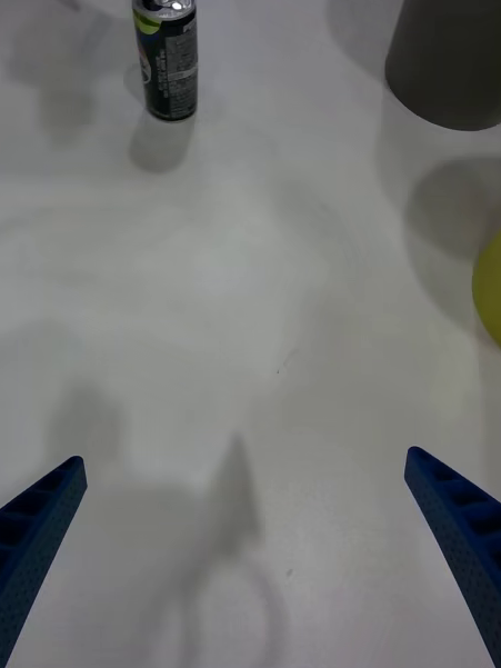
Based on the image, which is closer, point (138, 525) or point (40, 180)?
point (138, 525)

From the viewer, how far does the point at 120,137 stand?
1.356 ft

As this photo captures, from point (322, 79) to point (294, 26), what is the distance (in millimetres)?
91

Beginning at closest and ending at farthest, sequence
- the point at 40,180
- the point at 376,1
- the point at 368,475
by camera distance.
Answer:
the point at 368,475 → the point at 40,180 → the point at 376,1

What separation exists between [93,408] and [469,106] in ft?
1.548

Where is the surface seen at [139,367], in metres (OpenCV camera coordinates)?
(-0.083, 0.025, 0.327)

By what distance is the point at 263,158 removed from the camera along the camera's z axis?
427mm

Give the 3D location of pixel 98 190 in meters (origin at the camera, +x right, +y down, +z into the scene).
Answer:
(-0.135, -0.127, 0.384)

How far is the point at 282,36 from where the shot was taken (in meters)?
0.508

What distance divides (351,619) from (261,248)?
0.947 ft

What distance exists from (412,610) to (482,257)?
296 mm

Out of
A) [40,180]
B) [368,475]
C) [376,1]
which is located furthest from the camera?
[376,1]

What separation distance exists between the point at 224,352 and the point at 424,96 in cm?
35.7

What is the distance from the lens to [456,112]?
46.5 centimetres

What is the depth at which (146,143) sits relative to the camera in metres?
0.415

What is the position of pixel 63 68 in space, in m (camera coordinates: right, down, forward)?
(-0.191, -0.272, 0.443)

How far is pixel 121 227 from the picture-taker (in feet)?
1.222

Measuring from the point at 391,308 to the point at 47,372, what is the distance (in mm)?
283

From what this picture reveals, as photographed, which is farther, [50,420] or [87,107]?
[87,107]

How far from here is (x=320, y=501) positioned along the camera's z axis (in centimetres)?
31.1

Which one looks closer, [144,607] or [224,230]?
[144,607]

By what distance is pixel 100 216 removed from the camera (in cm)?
37.4

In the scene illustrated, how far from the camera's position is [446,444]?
0.341m
